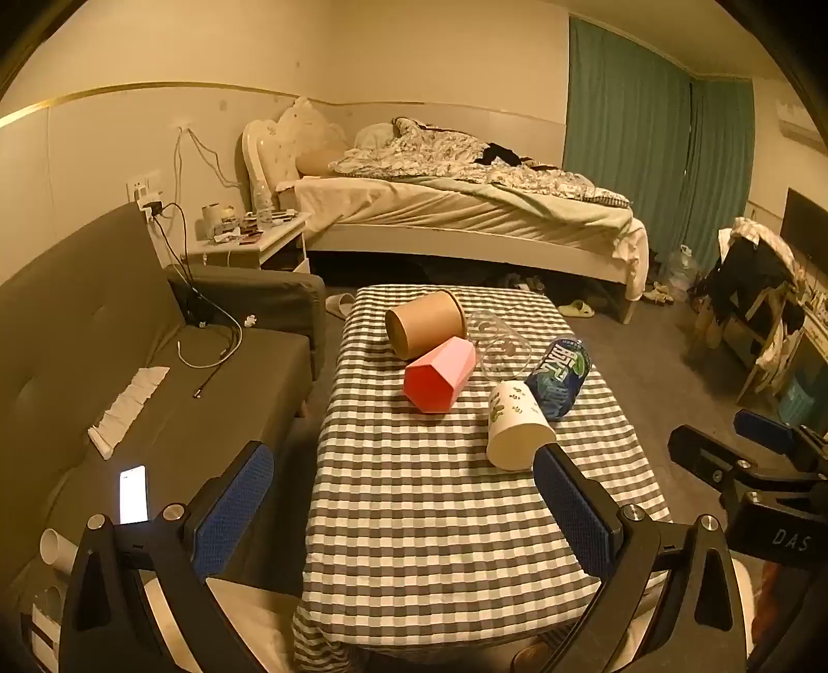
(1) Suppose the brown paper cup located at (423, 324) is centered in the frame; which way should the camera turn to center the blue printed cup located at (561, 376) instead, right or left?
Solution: right
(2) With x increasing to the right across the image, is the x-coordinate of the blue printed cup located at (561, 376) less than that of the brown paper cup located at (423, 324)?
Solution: no
